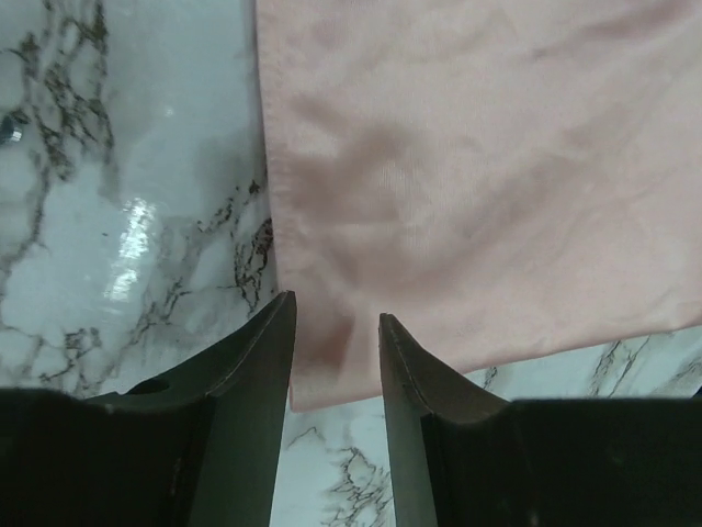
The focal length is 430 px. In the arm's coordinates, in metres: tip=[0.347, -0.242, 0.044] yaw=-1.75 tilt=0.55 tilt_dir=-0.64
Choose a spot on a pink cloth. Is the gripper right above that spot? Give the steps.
Pink cloth: at (486, 161)
Spot straight below the gripper: (322, 295)
Gap right in the image ≈ 0.068 m
Gap up in the image ≈ 0.048 m
Image right, in the arm's axes = (cos(yaw), sin(yaw)) = (cos(-1.75), sin(-1.75)) = (-0.178, -0.984)
Image up, in the arm's axes = (-sin(yaw), cos(yaw)) = (0.984, -0.178)
Move = gap right · image right + gap up · image up = 0.068 · (-0.178, -0.984) + 0.048 · (0.984, -0.178) = (0.035, -0.075) m
New position = tip + move = (0.347, -0.242) + (0.035, -0.075) = (0.382, -0.317) m
Length of the move = √(0.035² + (-0.075)²) = 0.083 m
Lined up (within 0.02 m)? 0.083 ≥ 0.02, so no
